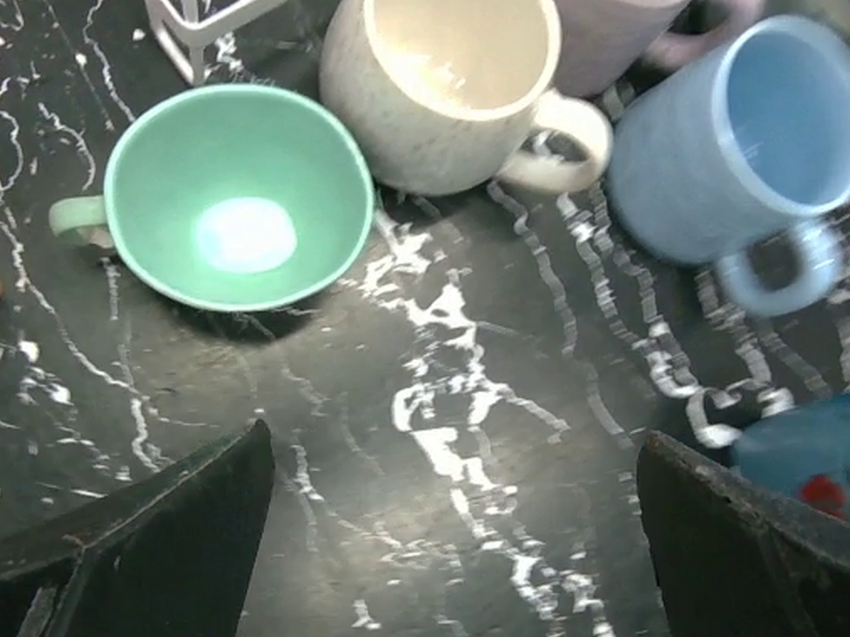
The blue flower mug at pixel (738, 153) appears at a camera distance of 284 millimeters.
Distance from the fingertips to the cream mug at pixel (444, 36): 198 millimeters.
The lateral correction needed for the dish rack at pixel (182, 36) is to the left.
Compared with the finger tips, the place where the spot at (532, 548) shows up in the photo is lower.
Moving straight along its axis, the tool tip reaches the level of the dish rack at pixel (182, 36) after 172 millimeters.
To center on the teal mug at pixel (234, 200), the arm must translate left.
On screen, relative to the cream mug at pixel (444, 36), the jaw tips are lower.
